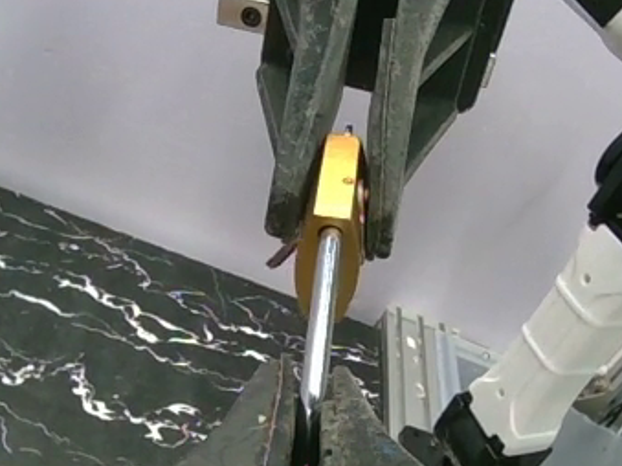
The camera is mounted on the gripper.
[request] Give the depth of the surface at 134,46 relative to the camera. Answer in centimetres.
[reply] 78.5 cm.
[request] How far away does the surface at 577,180 sit from the point where this was shot in centimetres?
[reply] 84.1 cm.
[request] How far away from the viewer does the surface at 87,131 sit in centimetres?
[reply] 83.6 cm.
[request] the depth at the surface at 144,329 in centimetres?
[reply] 75.5 cm.
[request] The surface at 193,290 — depth in centimetres?
[reply] 83.1 cm.
[request] Tell me the distance from the viewpoint to the surface at 448,263. Answer in centimetres.
[reply] 91.0 cm.
[request] At what distance from the camera does the surface at 461,162 appear in centimetres?
[reply] 83.5 cm.
